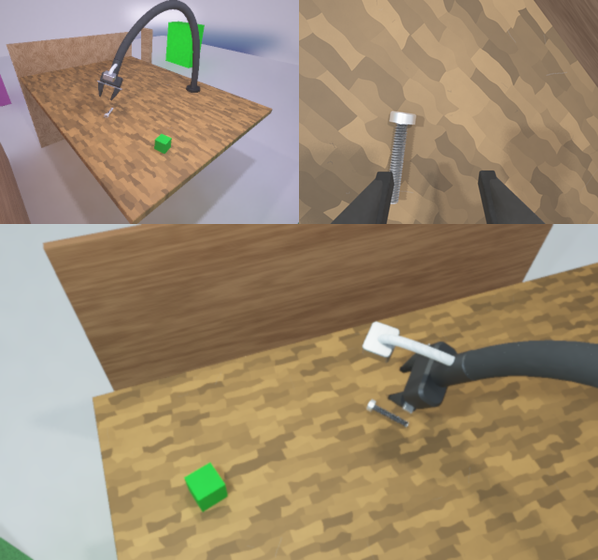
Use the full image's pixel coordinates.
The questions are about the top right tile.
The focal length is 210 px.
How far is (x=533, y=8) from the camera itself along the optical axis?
0.828 ft

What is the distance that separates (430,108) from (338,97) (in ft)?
0.273

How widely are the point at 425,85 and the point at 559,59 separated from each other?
0.560 ft

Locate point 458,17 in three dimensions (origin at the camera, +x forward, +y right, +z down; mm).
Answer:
(219, 10, -96)

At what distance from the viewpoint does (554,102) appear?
0.868 ft

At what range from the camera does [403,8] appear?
7.83 inches

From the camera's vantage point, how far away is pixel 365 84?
187 mm

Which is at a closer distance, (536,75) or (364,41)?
(364,41)

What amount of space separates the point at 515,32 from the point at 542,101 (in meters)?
0.085

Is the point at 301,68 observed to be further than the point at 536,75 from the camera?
No

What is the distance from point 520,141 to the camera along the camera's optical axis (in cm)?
24.7

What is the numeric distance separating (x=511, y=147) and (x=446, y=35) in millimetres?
140

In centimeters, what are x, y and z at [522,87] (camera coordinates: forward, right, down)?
(24.8, 8.3, -2.8)

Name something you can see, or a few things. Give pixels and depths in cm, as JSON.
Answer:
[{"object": "bolt", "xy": [399, 148], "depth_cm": 18.2}]

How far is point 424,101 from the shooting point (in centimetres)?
20.7

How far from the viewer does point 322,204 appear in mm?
175

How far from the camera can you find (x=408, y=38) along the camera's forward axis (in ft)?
0.659
